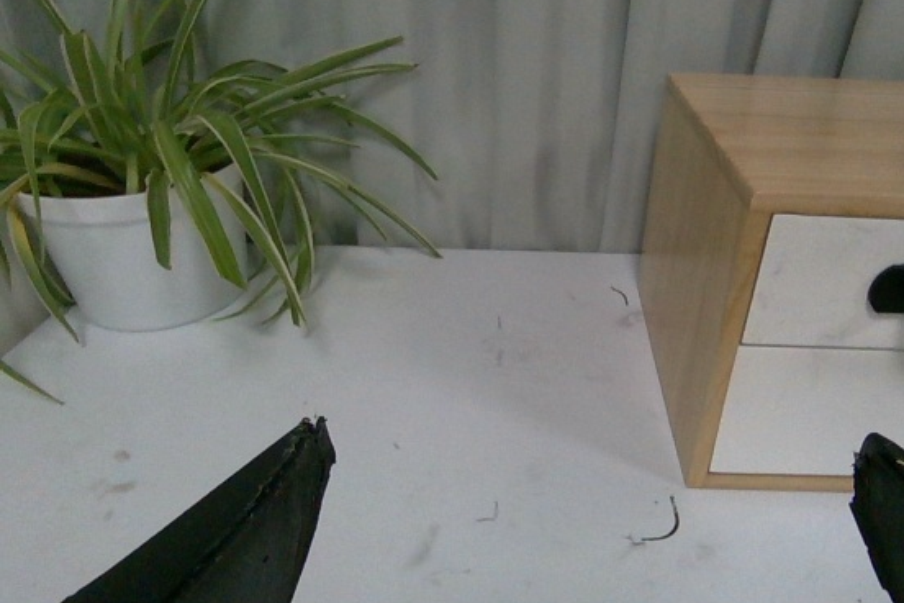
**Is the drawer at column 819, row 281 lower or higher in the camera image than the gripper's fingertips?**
Higher

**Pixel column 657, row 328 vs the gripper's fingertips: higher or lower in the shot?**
Higher

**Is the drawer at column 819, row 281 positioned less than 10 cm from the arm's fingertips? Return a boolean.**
False

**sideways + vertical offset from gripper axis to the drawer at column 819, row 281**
Right 14.7 cm, then down 9.8 cm

